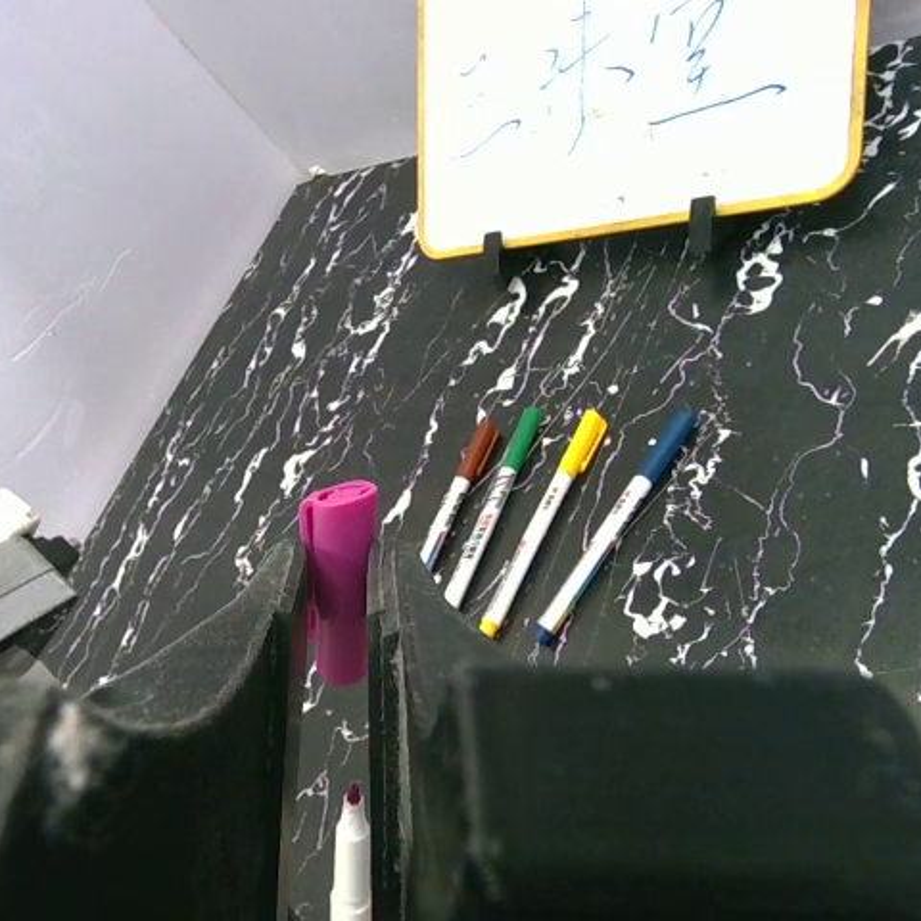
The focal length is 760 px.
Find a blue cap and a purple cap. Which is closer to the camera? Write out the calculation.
Blue cap: pixel (662, 451), depth ≈ 39.1 cm
Purple cap: pixel (338, 522), depth ≈ 14.0 cm
Depths: 14.0 < 39.1
Answer: purple cap
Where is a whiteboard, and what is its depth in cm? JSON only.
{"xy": [578, 116], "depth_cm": 48.4}
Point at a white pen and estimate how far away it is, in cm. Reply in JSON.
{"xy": [530, 421], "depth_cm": 45.6}
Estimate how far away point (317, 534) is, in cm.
14.3
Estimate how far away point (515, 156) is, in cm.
51.9
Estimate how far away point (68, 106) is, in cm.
71.5
